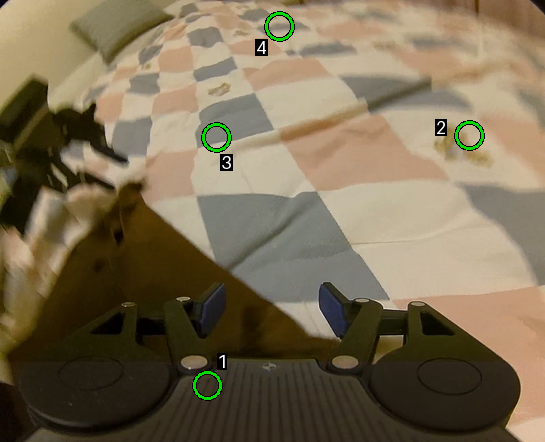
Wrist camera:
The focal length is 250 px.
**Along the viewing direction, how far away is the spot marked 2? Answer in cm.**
22.0

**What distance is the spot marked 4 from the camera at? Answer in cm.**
55.7

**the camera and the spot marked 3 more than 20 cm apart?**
Yep.

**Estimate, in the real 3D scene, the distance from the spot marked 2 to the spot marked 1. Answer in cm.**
33.9

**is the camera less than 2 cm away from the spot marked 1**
Nope.

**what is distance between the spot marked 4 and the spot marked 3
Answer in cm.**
50.9

